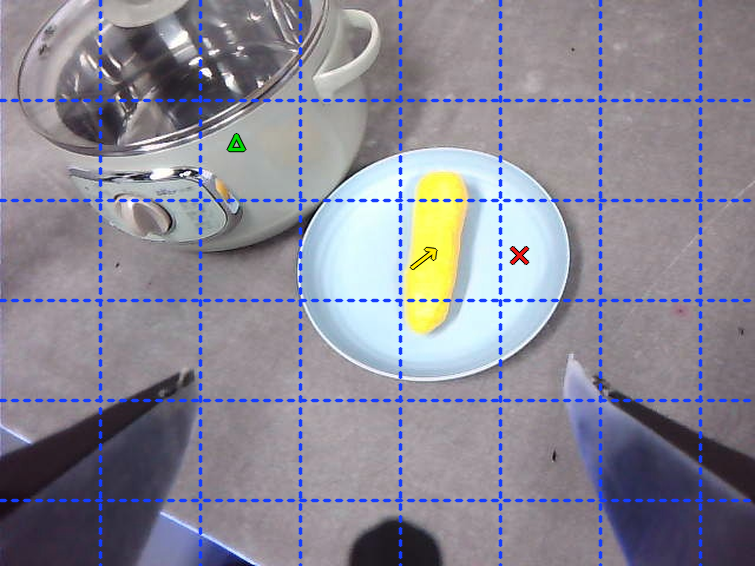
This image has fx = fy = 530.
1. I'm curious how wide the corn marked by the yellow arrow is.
36 millimeters.
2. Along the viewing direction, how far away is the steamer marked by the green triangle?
348 millimeters.
